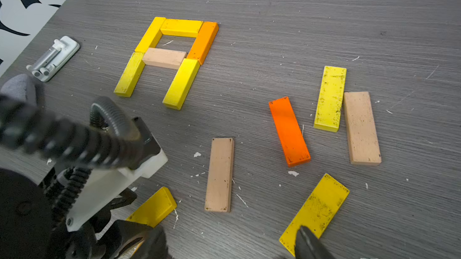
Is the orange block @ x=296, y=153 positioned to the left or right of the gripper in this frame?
Right, that's it.
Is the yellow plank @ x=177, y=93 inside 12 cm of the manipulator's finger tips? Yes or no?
No
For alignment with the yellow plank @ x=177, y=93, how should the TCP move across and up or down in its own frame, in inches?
The alignment correction needed for the yellow plank @ x=177, y=93 in the gripper frame is 3.9 in left and 1.5 in down.
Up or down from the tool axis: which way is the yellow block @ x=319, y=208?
Move down.
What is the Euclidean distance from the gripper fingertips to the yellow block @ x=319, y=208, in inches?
My estimate: 6.6 in.
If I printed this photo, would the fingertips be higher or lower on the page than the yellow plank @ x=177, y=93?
The fingertips are lower in the photo.
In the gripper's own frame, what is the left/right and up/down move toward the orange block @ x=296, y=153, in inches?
It's 2.9 in right and 2.6 in down in the gripper's frame.
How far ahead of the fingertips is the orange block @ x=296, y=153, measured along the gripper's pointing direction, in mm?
150 mm forward.
